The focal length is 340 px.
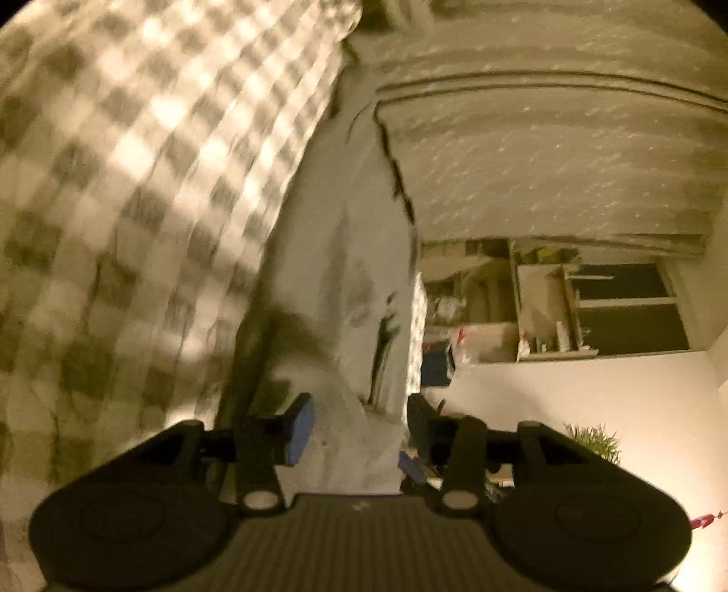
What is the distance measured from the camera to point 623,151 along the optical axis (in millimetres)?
1349

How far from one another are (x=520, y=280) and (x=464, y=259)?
1.690 feet

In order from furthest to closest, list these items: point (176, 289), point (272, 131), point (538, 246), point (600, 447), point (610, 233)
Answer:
point (538, 246)
point (610, 233)
point (600, 447)
point (272, 131)
point (176, 289)

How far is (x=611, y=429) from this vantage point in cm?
149.9

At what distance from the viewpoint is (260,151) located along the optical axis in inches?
5.56

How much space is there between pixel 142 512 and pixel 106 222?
77mm

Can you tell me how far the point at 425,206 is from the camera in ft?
6.714

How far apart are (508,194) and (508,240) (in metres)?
0.461

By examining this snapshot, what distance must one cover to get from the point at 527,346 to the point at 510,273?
590 millimetres

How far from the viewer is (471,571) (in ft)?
0.132

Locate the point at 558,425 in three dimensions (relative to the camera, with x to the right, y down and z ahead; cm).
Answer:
(113.8, 58.2, 163.7)

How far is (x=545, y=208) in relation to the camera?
186.0 cm

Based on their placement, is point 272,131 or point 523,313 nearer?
point 272,131

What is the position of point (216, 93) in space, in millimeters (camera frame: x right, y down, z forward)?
(-59, -95, 109)

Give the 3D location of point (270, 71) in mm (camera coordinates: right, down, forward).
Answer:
(-47, -134, 142)

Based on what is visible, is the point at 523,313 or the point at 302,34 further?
the point at 523,313

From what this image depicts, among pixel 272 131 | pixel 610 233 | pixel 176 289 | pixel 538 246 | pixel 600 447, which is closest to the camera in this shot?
pixel 176 289

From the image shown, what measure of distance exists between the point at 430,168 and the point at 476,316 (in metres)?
0.986

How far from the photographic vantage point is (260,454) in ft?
0.249

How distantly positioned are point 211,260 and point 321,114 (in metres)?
0.143

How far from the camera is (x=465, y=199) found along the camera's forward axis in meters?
1.944

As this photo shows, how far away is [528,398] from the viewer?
5.936 feet

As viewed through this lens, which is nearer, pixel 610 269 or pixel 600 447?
pixel 600 447
